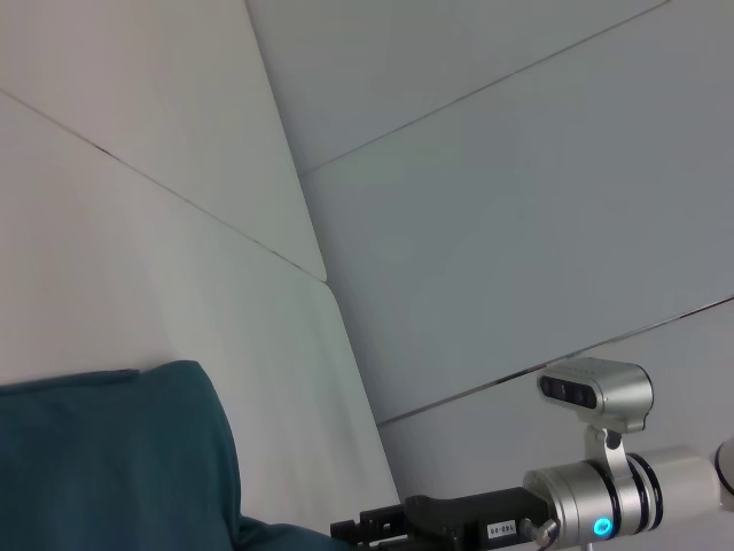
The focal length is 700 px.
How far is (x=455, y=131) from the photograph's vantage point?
934 millimetres

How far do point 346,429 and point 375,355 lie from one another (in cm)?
16.2

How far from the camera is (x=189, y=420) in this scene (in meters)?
0.472

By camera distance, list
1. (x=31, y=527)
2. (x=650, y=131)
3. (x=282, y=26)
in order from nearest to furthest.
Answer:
(x=31, y=527) < (x=650, y=131) < (x=282, y=26)

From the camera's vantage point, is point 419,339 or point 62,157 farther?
point 419,339

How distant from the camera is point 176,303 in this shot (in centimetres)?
52.9

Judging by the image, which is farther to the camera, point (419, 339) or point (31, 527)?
point (419, 339)

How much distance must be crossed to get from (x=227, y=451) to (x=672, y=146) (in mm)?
641

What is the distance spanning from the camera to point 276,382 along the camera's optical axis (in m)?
0.646

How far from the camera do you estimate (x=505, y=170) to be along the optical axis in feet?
2.956

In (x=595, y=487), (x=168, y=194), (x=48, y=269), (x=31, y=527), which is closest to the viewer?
(x=31, y=527)

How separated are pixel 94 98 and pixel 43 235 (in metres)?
0.167

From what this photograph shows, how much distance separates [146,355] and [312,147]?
0.598 metres

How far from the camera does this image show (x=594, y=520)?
485 millimetres

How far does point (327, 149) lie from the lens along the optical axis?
0.999 metres

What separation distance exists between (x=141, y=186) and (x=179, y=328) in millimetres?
119

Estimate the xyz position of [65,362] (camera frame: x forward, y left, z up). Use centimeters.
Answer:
(38.9, 16.2, -4.5)

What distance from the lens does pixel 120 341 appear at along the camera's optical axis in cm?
44.4

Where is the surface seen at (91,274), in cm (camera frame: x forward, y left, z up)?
(44.3, 16.9, 0.3)

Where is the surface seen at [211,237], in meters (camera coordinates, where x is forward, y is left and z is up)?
(0.637, 0.135, 0.039)

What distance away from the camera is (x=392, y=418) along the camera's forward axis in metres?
0.898

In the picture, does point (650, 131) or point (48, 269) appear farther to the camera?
point (650, 131)

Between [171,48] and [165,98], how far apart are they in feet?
0.297
